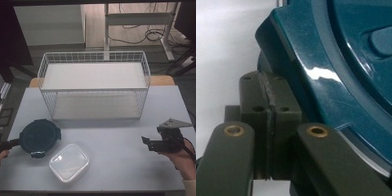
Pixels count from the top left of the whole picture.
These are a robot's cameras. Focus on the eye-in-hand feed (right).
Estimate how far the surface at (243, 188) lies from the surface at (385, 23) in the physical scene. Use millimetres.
about 108 millimetres
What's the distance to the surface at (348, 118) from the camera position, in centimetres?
about 10.4 centimetres
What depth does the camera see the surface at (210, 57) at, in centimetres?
about 14.6 centimetres
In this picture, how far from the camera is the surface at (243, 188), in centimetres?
about 5.5 centimetres
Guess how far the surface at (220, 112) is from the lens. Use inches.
about 5.4 inches
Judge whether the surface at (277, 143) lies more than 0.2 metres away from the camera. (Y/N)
N
